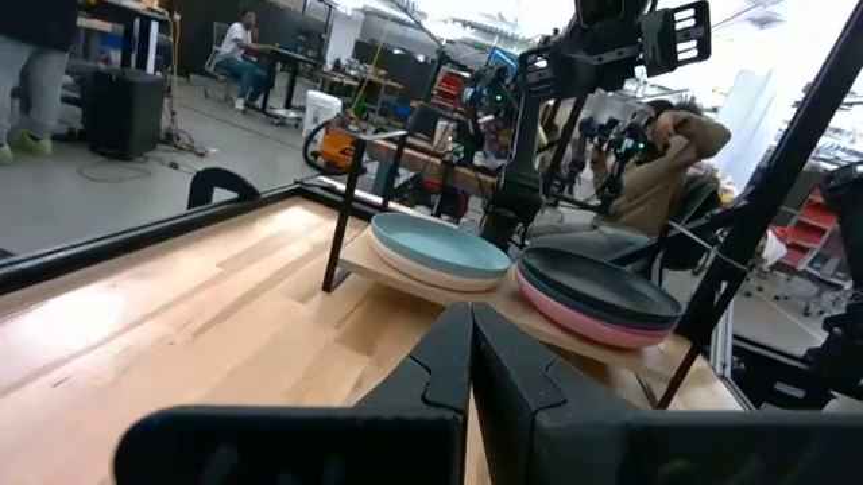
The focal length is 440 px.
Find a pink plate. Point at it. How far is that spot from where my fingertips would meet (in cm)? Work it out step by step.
Where the fingertips would meet: at (475, 322), depth ≈ 11.0 cm
Pink plate: at (630, 338), depth ≈ 45.5 cm
Ahead = object depth - fingertip depth = 45.5 - 11.0 = 34.5 cm
Right of the fingertips ≈ 19.5 cm
Down from the fingertips ≈ 7.8 cm
Distance = sqrt(ahead^2 + right^2 + down^2) = sqrt(34.5^2 + 19.5^2 + 7.8^2) = 40.4 cm
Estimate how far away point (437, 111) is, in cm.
223.2
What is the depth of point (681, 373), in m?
0.494
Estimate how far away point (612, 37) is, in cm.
45.6
